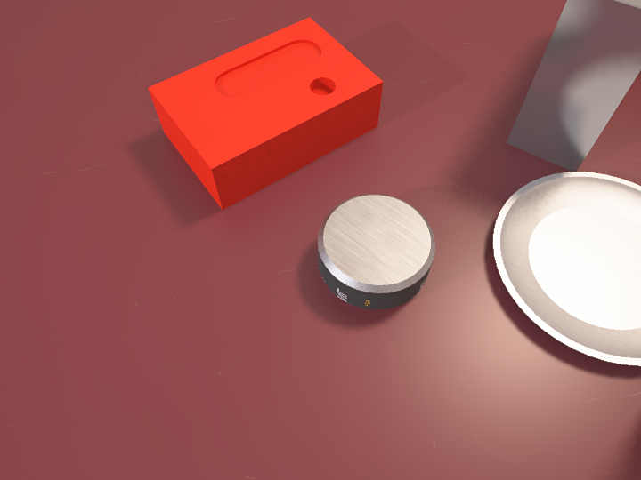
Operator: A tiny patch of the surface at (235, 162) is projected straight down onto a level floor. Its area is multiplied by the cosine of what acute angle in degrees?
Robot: 89
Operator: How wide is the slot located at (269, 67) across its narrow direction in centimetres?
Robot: 3.5
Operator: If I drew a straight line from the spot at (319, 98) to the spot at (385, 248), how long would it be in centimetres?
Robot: 14.3
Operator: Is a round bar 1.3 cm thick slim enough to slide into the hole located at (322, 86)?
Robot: yep
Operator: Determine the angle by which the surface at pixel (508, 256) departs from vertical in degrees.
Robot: 69
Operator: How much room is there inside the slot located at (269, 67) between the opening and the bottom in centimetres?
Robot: 0.3
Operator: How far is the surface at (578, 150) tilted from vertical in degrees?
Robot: 0
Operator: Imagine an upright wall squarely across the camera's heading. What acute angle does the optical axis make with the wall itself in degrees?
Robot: 32
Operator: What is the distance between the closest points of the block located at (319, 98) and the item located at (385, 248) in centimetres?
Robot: 6.8
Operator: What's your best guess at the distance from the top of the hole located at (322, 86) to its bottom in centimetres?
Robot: 1.0
